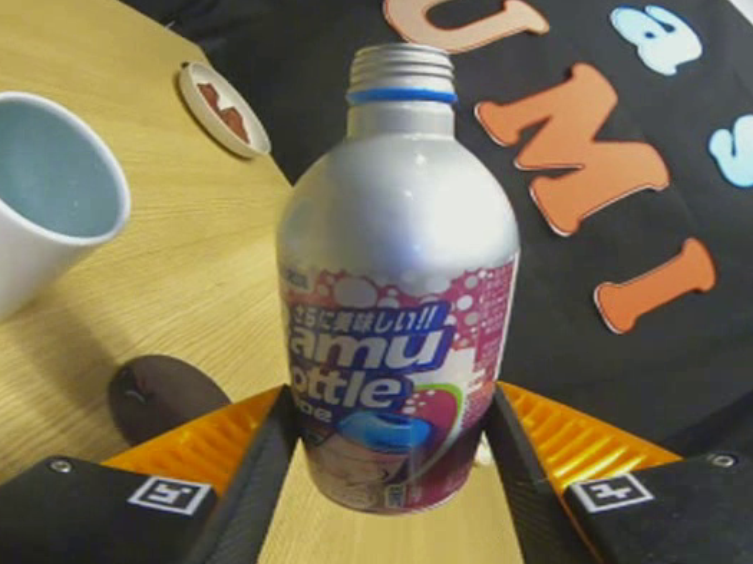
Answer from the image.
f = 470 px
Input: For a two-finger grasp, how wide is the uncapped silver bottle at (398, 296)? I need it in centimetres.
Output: 6 centimetres
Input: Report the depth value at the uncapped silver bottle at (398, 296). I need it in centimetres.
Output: 10 centimetres
